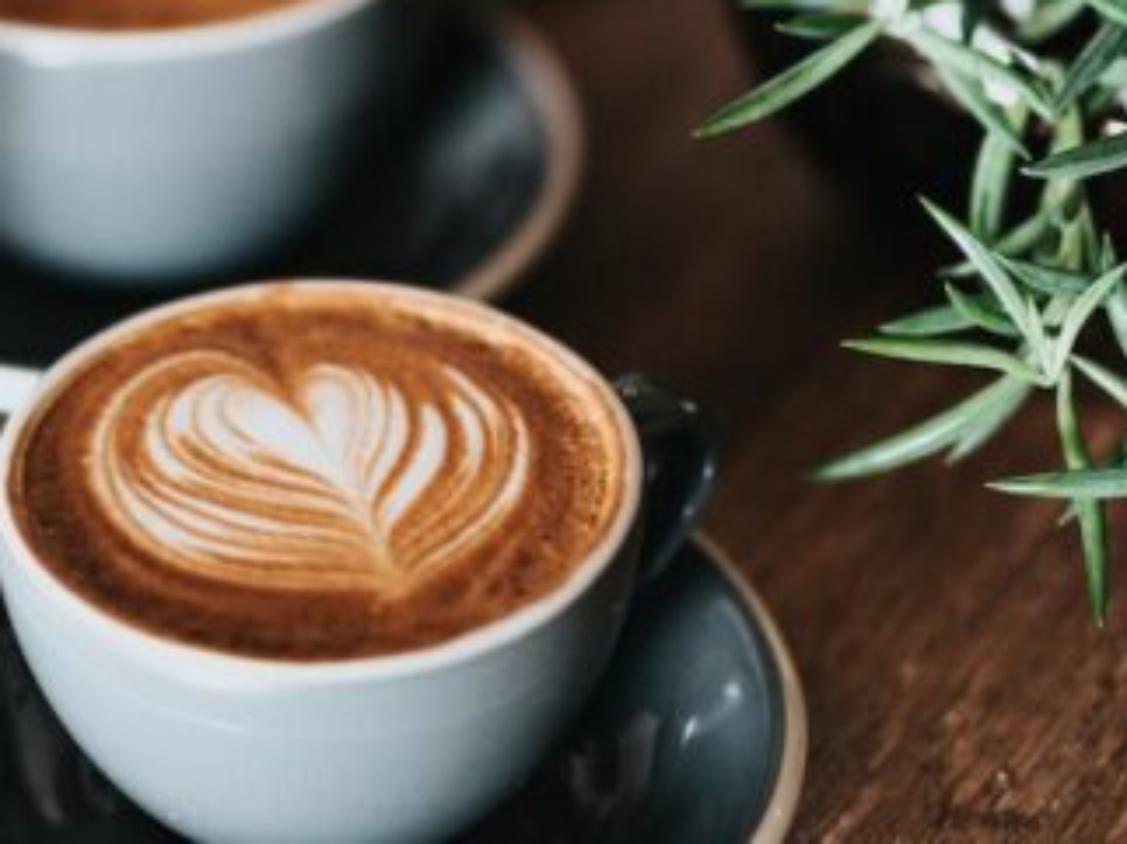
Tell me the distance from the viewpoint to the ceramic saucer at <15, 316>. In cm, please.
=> ~68.5 centimetres
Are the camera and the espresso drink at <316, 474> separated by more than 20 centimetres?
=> Yes
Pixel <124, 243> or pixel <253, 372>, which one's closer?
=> Pixel <253, 372>
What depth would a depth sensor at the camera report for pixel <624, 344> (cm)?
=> ~68.5 centimetres
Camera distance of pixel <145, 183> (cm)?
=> ~67.3 centimetres
